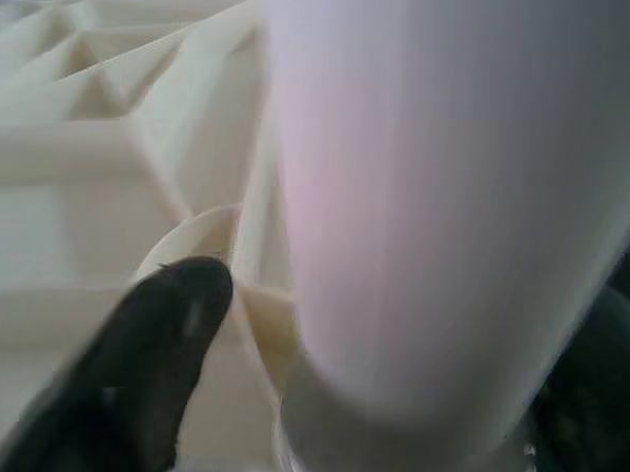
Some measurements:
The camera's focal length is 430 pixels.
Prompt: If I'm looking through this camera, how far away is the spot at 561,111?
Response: about 4.0 cm

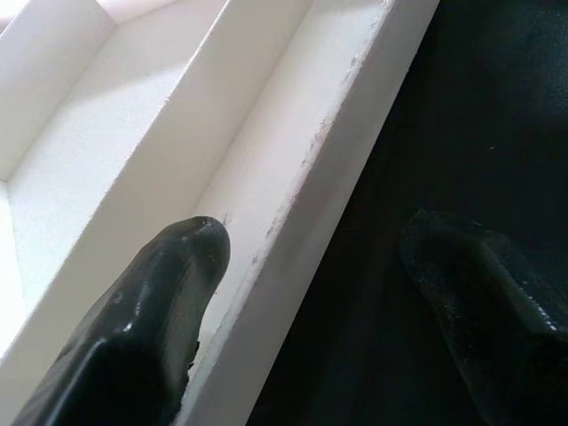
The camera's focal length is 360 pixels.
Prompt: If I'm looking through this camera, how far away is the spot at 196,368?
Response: about 7.2 cm

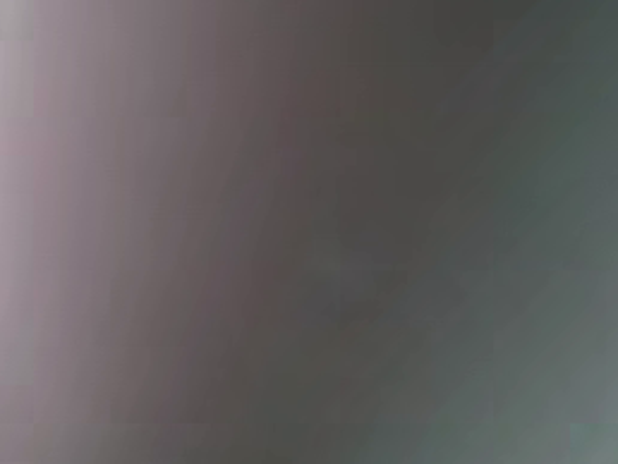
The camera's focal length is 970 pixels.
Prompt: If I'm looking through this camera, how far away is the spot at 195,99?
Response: about 5.7 cm

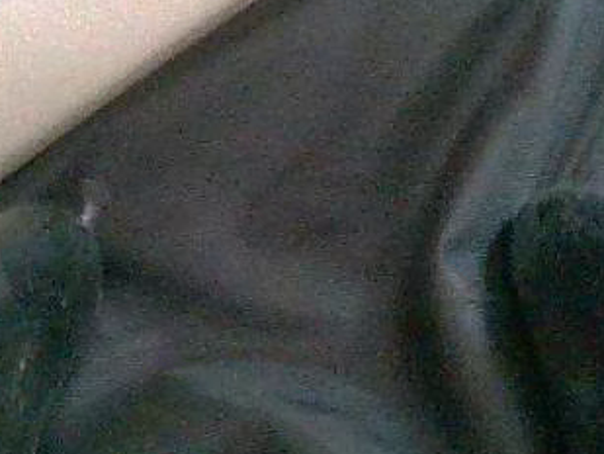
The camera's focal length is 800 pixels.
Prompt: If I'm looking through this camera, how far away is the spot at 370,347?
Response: about 10.2 cm

